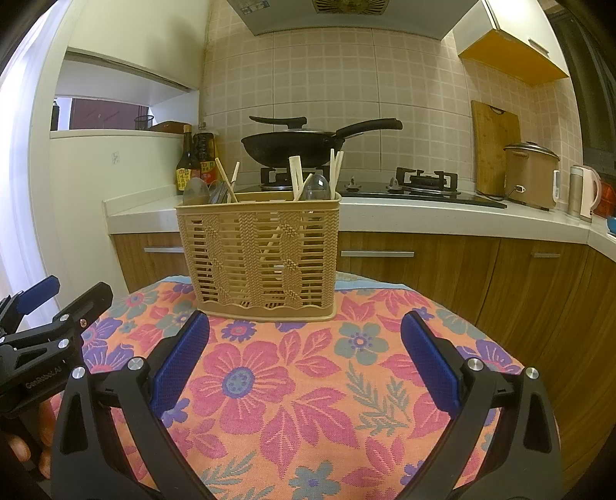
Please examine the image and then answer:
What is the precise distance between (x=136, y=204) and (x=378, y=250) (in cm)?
70.2

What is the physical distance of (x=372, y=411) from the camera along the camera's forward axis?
157 mm

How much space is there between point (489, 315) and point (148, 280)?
91.9 cm

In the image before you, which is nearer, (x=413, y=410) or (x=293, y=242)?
(x=413, y=410)

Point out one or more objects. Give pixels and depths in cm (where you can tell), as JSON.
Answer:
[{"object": "floral cloth", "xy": [293, 384], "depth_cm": 19.0}, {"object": "cutting board", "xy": [494, 148], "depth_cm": 76.1}, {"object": "rice cooker", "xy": [531, 173]}, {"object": "kettle", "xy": [585, 192]}, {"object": "black wok", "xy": [293, 145], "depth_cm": 57.0}, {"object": "tan woven plastic utensil basket", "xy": [261, 257], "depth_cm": 25.0}]

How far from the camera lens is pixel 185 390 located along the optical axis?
0.171 meters

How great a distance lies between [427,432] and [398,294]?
21.3 cm

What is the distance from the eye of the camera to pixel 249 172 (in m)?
0.988

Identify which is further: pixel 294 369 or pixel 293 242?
pixel 293 242

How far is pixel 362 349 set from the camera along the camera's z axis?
229 millimetres

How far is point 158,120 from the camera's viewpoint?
90.5cm

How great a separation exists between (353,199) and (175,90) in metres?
0.993

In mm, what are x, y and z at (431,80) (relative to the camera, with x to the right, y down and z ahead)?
(555, -757, 739)

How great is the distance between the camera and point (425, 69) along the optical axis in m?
0.724

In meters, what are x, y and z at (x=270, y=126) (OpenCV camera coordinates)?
(-0.156, -0.532, 0.912)

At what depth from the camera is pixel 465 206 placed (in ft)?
1.378

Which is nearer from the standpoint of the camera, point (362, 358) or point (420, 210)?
point (362, 358)

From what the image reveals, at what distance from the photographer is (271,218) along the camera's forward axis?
23.2 centimetres
